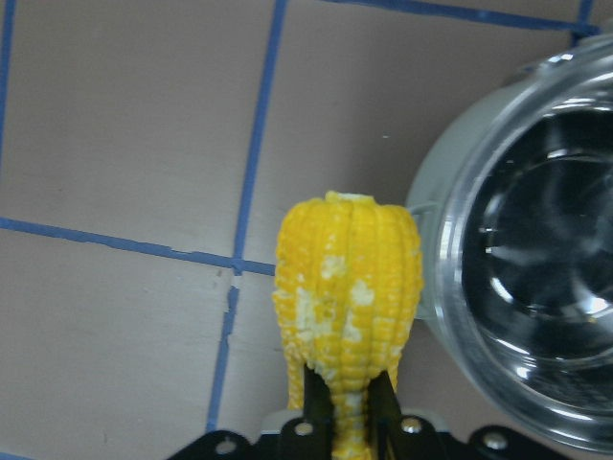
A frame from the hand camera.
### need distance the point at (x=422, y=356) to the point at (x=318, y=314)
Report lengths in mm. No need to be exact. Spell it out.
Two hundred ninety-seven millimetres

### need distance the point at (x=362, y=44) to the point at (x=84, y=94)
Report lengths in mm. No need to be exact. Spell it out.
Two hundred forty-eight millimetres

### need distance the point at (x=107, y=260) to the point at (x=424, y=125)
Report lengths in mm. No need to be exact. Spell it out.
Three hundred ten millimetres

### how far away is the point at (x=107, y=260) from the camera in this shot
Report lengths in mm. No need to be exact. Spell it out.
Four hundred twelve millimetres

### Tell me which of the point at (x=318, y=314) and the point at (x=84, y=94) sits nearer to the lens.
The point at (x=318, y=314)

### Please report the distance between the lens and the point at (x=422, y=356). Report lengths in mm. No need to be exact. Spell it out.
Four hundred millimetres

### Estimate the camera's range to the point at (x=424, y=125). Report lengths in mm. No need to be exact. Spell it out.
Three hundred seventy-six millimetres

